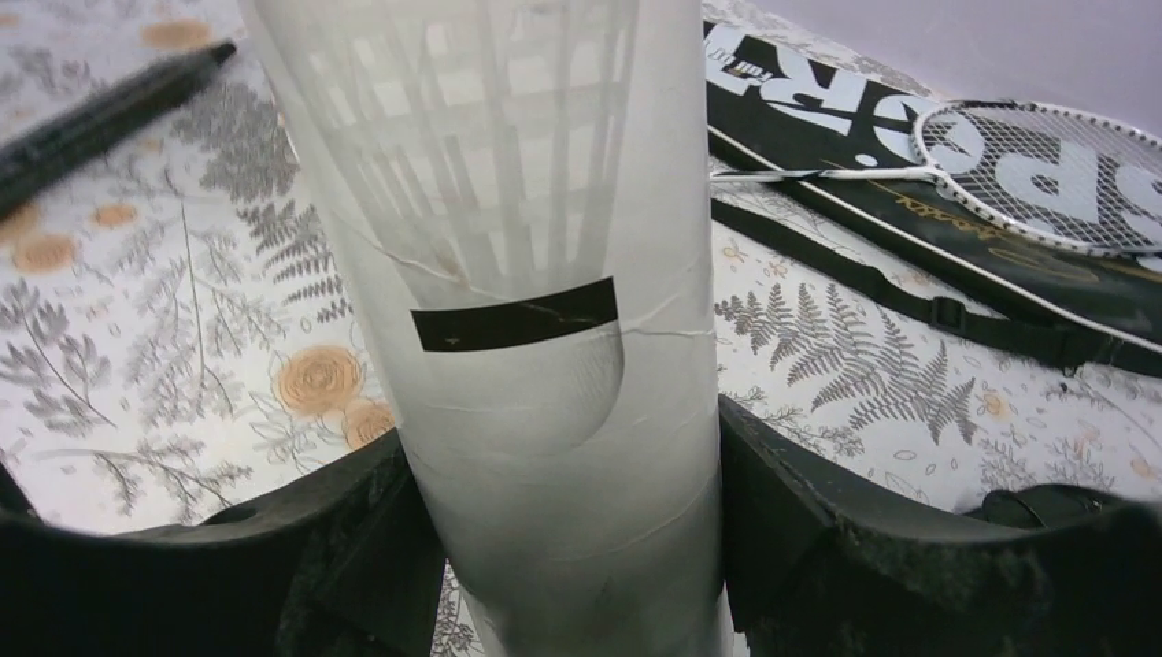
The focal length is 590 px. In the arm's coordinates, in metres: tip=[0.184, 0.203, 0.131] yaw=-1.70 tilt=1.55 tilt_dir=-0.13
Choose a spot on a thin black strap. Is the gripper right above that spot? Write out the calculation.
Thin black strap: pixel (1062, 345)
Where the gripper would land: (558, 566)
Offset right in the picture ~ 0.293 m
Offset up in the picture ~ 0.134 m
Picture right, in the arm's axes = (cos(yaw), sin(yaw)) = (cos(-1.70), sin(-1.70)) = (-0.129, -0.992)
Picture up, in the arm's axes = (-sin(yaw), cos(yaw)) = (0.992, -0.129)
Move = offset right * picture right + offset up * picture up = 0.293 * (-0.129, -0.992) + 0.134 * (0.992, -0.129) = (0.095, -0.308) m
Goal = tip + move = (0.184, 0.203) + (0.095, -0.308) = (0.279, -0.105) m
Length of the move = sqrt(0.095**2 + (-0.308)**2) = 0.322 m
Lined up (within 0.02 m)? 0.322 >= 0.02, so no
